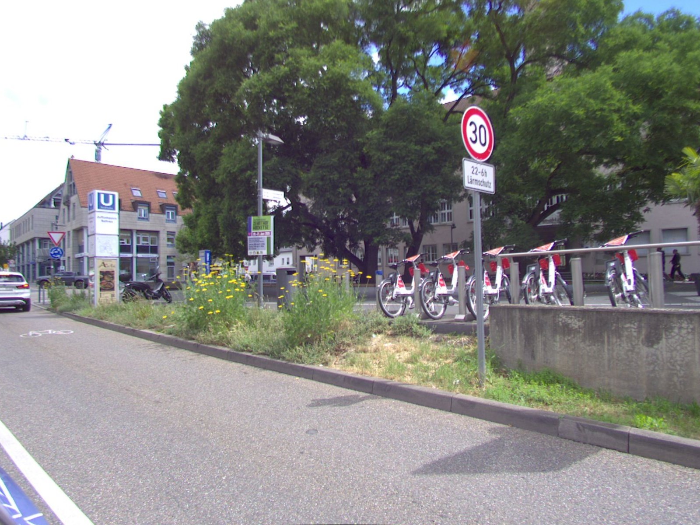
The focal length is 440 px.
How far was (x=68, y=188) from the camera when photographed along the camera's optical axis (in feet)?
194

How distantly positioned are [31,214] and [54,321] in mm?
65982

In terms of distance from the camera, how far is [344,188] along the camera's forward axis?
53.6 feet

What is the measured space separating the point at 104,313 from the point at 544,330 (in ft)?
37.0

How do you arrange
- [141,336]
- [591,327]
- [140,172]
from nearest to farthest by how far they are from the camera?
1. [591,327]
2. [141,336]
3. [140,172]

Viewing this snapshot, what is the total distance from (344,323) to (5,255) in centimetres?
7308

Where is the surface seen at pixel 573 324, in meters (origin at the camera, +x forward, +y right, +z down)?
(4.86, 2.47, 0.67)

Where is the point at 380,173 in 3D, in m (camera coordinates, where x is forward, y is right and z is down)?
(16.11, 1.11, -3.19)

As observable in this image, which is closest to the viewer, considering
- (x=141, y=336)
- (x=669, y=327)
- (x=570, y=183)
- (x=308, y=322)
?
(x=669, y=327)

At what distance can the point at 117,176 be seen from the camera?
202 feet

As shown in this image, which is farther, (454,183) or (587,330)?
(454,183)

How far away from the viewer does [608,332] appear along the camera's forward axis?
4616 millimetres

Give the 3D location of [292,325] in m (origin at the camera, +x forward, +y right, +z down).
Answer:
(7.53, -0.99, 1.06)

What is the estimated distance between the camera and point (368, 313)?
7.21 metres

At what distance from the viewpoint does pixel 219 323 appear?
760 centimetres

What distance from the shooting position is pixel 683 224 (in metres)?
27.3

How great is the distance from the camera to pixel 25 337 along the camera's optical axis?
9793 millimetres

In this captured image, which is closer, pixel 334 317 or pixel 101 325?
pixel 334 317

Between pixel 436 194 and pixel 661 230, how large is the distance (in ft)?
67.7

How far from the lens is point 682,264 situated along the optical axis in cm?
2216

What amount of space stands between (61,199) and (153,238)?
71.0 ft

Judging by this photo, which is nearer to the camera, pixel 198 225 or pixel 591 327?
pixel 591 327

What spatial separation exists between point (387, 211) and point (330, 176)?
2472 millimetres
